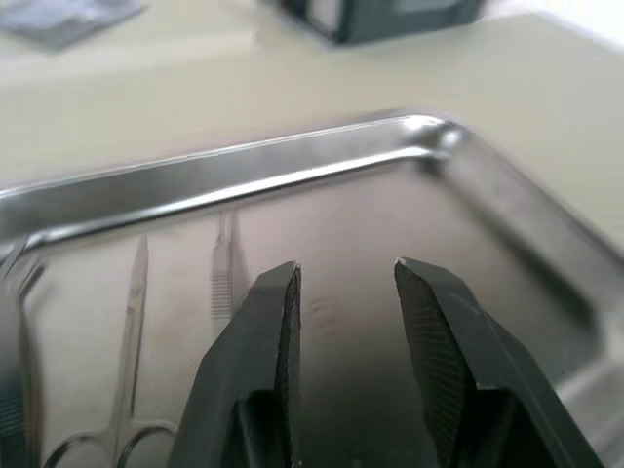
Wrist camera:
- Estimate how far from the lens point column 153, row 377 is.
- 14.7 centimeters.
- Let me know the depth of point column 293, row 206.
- 21.5 centimeters.
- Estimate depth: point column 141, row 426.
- 13.5 centimeters.
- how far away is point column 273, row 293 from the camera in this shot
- 7.9 centimeters.
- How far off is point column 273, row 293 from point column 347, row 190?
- 15.9 centimeters.
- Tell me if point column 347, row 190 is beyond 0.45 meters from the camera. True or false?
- False.
